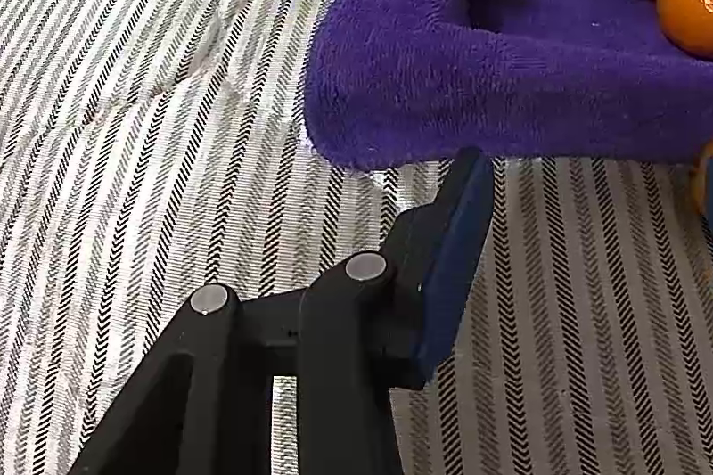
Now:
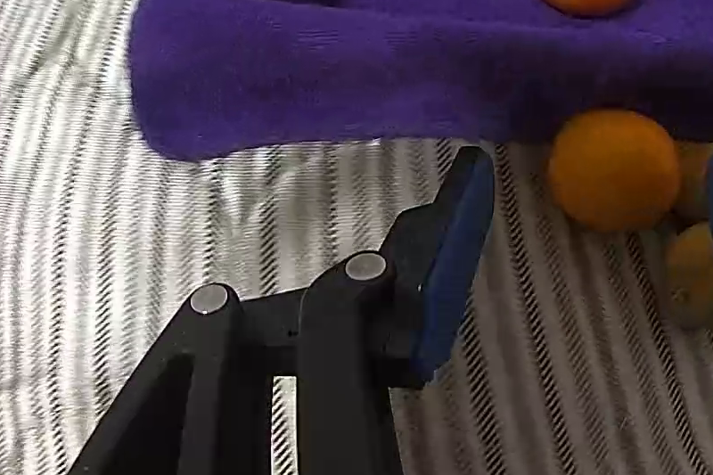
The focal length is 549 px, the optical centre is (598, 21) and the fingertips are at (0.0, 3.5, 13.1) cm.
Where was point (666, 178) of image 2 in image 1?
out of view
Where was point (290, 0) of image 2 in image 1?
[468, 33]
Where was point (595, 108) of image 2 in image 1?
out of view
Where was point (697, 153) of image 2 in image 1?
out of view
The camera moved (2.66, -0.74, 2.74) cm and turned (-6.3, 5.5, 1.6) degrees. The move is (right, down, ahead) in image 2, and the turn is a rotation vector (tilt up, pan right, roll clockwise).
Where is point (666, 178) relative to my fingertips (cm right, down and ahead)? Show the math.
In image 1: out of view, so can't triangulate
Estimated depth ≈ 12.9 cm
Right of the camera = (x - centre x) × depth / focal length = (666 - 598) × 12.9 / 549 = 1.6 cm
Down from the camera = (y - centre y) × depth / focal length = (178 - 21) × 12.9 / 549 = 3.7 cm
Offset = (right, down, depth) - fingertips = (1.6, 3.7, 12.9) - (0.0, 3.5, 13.1) = (1.6, 0.2, -0.2) cm
Between the fingers? yes
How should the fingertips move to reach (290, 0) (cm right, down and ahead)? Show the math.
In image 1: (468, 33)
Lens distortion: too large to triangulate
Estimated depth ≈ 12.6 cm
Right of the camera ≈ -8.0 cm
Down from the camera ≈ -0.6 cm
Offset = (right, down, depth) - fingertips = (-8.0, -0.6, 12.6) - (0.0, 3.5, 13.1) = (-8.0, -4.1, -0.5) cm
Between the fingers? no
